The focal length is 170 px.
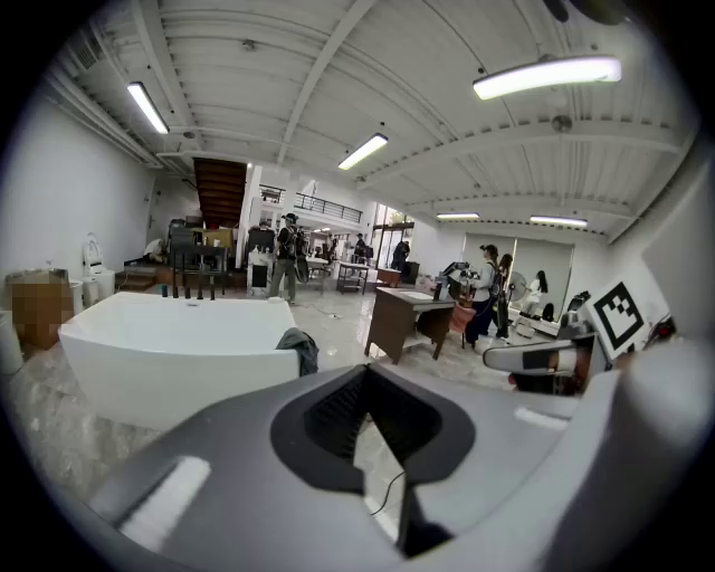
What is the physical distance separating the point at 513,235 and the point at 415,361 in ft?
15.65

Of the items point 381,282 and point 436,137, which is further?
point 381,282

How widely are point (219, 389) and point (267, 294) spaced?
269.7 centimetres

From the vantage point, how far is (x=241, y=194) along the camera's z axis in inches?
134.80

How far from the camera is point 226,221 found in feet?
11.58

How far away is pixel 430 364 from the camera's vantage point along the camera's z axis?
169.0 cm

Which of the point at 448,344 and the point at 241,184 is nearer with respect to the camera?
the point at 448,344

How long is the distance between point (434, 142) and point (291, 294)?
3.35m

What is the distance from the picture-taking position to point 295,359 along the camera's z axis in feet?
2.42

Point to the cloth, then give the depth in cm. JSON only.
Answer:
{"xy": [299, 350], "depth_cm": 74.9}

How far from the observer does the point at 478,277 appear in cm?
218.8

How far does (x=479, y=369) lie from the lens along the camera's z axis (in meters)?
1.64

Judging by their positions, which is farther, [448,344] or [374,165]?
[374,165]

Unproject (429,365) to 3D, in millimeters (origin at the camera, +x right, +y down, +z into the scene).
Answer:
(746, 888, 1664)

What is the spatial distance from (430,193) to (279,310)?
4.12 metres

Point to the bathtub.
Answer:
(169, 348)

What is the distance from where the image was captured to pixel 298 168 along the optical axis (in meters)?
3.03

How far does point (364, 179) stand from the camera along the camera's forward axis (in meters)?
2.85

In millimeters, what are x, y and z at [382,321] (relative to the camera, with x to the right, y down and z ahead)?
(200, 340, 1540)
